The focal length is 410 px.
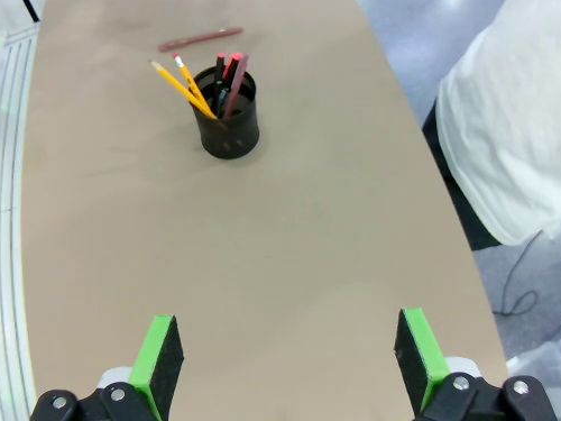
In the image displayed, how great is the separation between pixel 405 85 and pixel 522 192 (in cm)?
135.1

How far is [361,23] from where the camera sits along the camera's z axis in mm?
648

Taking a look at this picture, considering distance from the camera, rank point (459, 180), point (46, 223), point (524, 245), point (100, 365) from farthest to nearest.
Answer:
point (524, 245), point (459, 180), point (46, 223), point (100, 365)

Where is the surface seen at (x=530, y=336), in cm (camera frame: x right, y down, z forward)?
(97.6, 49.6, 133.8)

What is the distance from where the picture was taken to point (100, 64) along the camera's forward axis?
611 millimetres

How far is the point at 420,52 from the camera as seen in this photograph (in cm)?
184.8

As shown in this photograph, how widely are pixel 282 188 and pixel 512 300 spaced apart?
1308 millimetres

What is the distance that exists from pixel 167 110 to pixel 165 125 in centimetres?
2.6

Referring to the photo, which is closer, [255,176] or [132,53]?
[255,176]

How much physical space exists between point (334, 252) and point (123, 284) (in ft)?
0.882

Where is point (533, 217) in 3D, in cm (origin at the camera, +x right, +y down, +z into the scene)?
(41.2, 1.2, 57.6)

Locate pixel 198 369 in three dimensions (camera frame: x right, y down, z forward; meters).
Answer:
(-0.097, 0.188, 0.449)

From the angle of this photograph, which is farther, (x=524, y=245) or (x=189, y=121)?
(x=524, y=245)

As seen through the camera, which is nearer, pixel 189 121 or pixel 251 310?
pixel 251 310

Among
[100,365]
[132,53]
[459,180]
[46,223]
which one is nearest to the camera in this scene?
[100,365]

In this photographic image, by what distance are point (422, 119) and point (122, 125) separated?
144.3 centimetres

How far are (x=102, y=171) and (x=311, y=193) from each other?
0.967 feet

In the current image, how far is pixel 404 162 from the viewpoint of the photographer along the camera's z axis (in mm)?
549

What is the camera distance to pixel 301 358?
456 mm

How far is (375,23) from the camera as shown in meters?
1.916

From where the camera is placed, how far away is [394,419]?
0.428 m

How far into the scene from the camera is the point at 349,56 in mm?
617

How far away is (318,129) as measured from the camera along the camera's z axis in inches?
22.30
